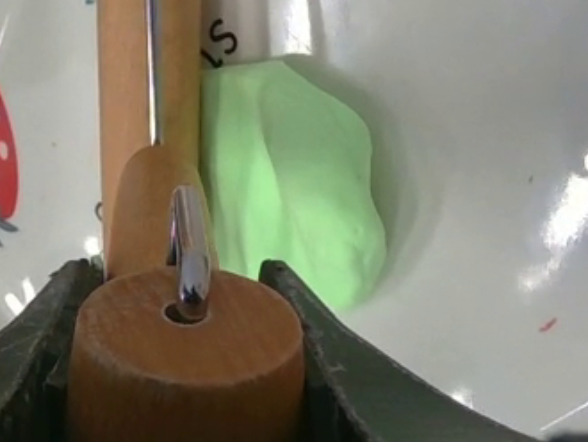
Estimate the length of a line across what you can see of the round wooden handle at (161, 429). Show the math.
Actual size ≈ 2.9 cm
Edge pixels: (67, 425), (296, 437)
Apparent size = √((296 − 67)² + (437 − 425)²) = 229 px
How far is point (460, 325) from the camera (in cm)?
21.1
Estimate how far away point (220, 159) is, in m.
0.233
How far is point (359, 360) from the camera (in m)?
0.094
